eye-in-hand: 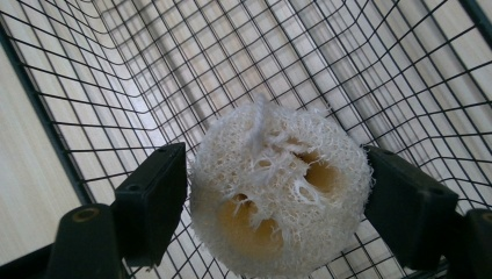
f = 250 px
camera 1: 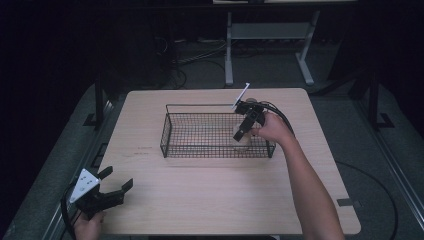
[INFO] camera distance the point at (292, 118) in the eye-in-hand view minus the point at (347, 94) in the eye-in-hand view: -8.7 cm
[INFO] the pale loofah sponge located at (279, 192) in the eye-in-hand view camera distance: 6.8 cm
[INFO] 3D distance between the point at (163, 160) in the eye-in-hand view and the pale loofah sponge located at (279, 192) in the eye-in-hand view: 3.9 cm
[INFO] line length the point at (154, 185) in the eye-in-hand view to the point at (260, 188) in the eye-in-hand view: 2.8 cm
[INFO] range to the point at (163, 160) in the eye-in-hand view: 8.2 cm
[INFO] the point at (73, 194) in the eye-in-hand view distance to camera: 18.4 cm
